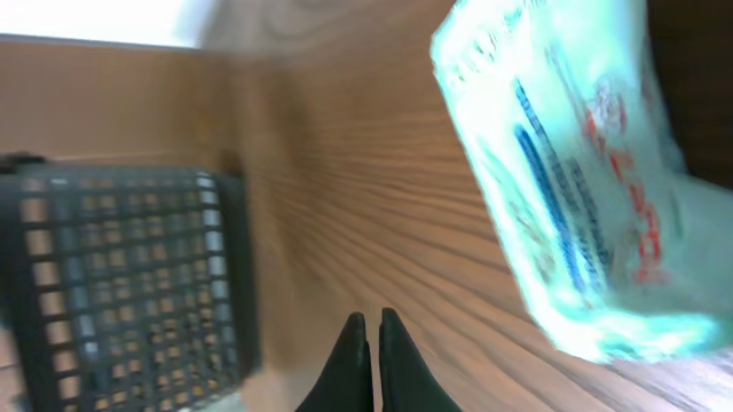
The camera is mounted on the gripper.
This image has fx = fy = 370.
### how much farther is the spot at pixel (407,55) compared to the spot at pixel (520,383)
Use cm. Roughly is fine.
3

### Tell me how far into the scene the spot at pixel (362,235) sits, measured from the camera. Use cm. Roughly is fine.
25

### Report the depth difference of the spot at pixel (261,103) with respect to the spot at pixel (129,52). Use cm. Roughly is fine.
-34

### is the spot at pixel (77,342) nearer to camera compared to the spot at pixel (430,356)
no

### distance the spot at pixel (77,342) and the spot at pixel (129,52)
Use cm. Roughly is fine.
59

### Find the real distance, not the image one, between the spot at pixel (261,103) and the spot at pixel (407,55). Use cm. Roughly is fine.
26

